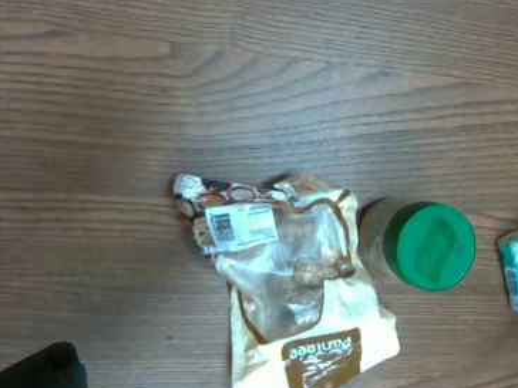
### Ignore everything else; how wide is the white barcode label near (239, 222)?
around 3.3 centimeters

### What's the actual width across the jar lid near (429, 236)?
around 7.1 centimeters

